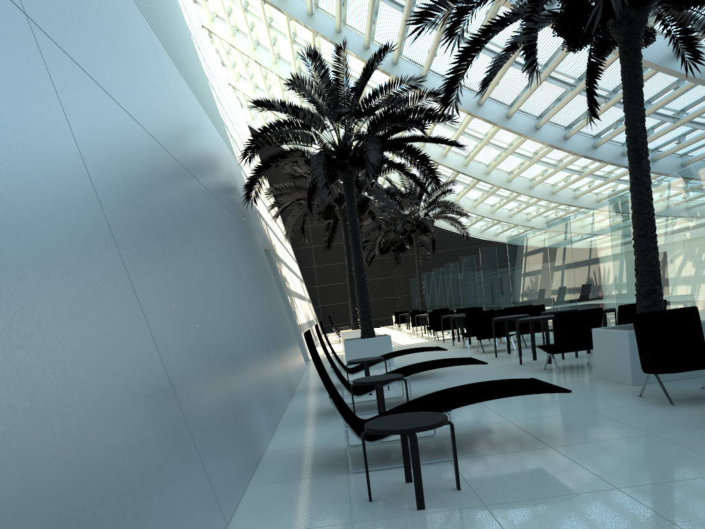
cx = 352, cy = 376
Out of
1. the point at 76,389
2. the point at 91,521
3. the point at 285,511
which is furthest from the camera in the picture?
the point at 285,511

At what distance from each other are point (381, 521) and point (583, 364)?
6735 mm

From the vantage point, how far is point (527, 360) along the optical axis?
10.8m

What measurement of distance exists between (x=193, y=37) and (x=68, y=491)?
1792 centimetres

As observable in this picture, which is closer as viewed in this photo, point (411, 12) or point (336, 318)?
point (411, 12)

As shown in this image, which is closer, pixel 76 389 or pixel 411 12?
pixel 76 389

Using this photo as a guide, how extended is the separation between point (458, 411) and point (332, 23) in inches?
621

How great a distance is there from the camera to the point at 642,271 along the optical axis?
741cm

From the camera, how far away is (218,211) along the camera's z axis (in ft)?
29.2

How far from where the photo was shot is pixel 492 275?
1815cm

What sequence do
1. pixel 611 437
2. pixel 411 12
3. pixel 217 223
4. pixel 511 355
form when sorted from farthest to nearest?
pixel 411 12 > pixel 511 355 > pixel 217 223 > pixel 611 437

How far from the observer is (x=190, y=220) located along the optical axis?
636 cm

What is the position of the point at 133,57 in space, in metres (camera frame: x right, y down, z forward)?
(-2.35, -3.41, 6.43)

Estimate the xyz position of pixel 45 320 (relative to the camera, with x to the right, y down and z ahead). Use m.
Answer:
(-1.24, -0.22, 2.42)

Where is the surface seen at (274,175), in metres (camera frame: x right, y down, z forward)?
(-4.76, -12.20, 36.57)

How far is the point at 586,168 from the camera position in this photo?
71.4 feet

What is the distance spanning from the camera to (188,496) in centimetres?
335

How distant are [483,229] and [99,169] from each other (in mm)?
34300

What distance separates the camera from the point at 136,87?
602 cm

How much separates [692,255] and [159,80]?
757 cm

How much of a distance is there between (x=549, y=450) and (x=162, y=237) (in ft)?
11.6

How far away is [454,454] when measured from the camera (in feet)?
13.1

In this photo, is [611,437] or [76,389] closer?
[76,389]
